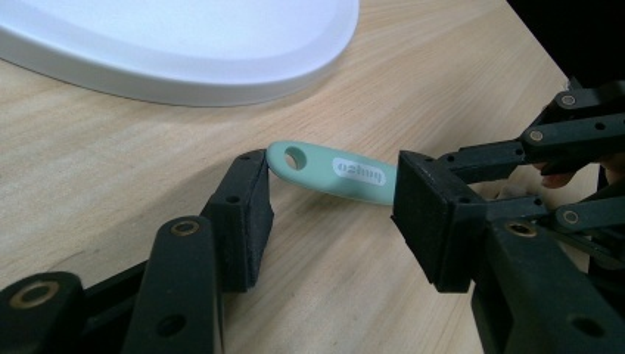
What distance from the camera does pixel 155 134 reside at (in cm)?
10.1

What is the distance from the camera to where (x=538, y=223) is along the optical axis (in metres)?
0.119

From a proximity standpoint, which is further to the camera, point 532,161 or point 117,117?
point 532,161

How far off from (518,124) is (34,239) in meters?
0.298

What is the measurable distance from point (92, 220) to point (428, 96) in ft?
0.605

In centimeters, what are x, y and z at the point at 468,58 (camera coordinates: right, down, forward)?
(12.5, -9.6, 25.6)

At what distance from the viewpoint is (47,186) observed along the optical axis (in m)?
0.082

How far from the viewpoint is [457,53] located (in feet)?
0.817

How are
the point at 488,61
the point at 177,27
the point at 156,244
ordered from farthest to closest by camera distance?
the point at 488,61
the point at 177,27
the point at 156,244

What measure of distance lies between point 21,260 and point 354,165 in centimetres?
8.9

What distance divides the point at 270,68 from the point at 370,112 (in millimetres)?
61

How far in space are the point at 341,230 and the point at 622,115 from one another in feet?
0.424

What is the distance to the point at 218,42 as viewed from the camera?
117mm

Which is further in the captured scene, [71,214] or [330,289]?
[330,289]

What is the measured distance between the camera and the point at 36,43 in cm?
8.4

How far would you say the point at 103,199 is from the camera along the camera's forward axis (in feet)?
0.285

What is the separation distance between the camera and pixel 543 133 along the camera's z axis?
0.132 m

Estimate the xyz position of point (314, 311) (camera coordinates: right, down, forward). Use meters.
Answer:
(0.001, 0.044, 0.105)

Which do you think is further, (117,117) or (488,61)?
(488,61)

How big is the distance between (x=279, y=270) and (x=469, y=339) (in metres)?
0.092

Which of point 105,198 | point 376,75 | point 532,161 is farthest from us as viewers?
point 376,75

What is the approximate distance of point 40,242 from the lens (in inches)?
3.01

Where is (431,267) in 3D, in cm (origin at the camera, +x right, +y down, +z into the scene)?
(2.9, 2.2, 7.9)
